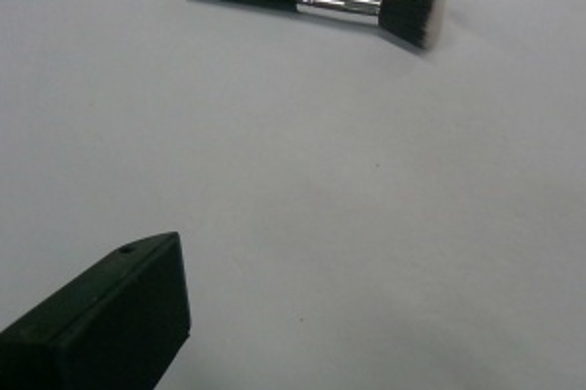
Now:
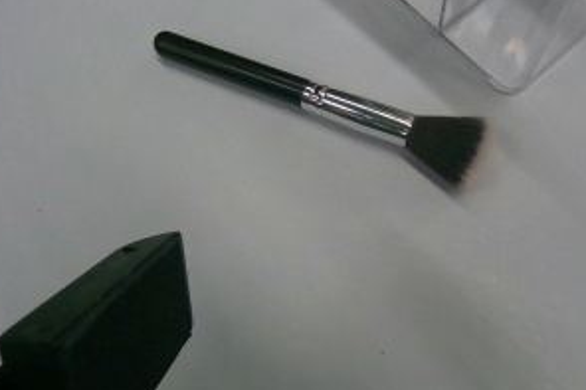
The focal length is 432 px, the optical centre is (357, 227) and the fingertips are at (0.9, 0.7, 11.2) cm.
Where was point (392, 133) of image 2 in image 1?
[368, 14]
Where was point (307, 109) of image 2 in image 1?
[301, 11]
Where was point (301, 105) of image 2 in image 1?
[297, 8]
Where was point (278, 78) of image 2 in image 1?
out of view
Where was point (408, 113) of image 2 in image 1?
out of view
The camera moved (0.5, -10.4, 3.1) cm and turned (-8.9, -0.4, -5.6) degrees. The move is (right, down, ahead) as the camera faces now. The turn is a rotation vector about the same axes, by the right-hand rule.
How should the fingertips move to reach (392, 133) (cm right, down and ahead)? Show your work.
In image 1: (368, 14)
Lens distortion: small
Corrected for the turn = (368, 14) rotated by (8.9, 0.4, 5.6) degrees = (398, -75)
Shift in y = -75 - 133 = -208 px
Pixels from centre = -75 - 227 = -302 px
Depth = (focal length * move down - pixels from centre * move ahead) / shift = (432 * (-10.4) - (-302) * 3.1) / (-208) = (-4492.8 - (-936.2)) / (-208) = -3556.6 / (-208) = 17.1 cm
Right of the camera = (x - centre x) * depth / focal length = (392 - 357) * 17.1 / 432 = 1.4 cm
Down from the camera = (y - centre y) * depth / focal length = (133 - 227) * 17.1 / 432 = -3.7 cm
Offset = (right, down, depth) - fingertips = (1.4, -3.7, 17.1) - (0.9, 0.7, 11.2) = (0.5, -4.4, 5.9) cm
Between the fingers? no
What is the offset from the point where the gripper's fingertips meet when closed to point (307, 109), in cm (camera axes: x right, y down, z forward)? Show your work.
In image 1: (301, 11)
Lens distortion: small
Corrected for the turn = (301, 11) rotated by (8.9, 0.4, 5.6) degrees = (326, -85)
Shift in y = -85 - 109 = -194 px
Pixels from centre = -85 - 227 = -312 px
Depth = (focal length * move down - pixels from centre * move ahead) / shift = (432 * (-10.4) - (-312) * 3.1) / (-194) = (-4492.8 - (-967.2)) / (-194) = -3525.6 / (-194) = 18.2 cm
Right of the camera = (x - centre x) * depth / focal length = (307 - 357) * 18.2 / 432 = -2.1 cm
Down from the camera = (y - centre y) * depth / focal length = (109 - 227) * 18.2 / 432 = -5.0 cm
Offset = (right, down, depth) - fingertips = (-2.1, -5.0, 18.2) - (0.9, 0.7, 11.2) = (-3.0, -5.7, 7.0) cm
Between the fingers? no
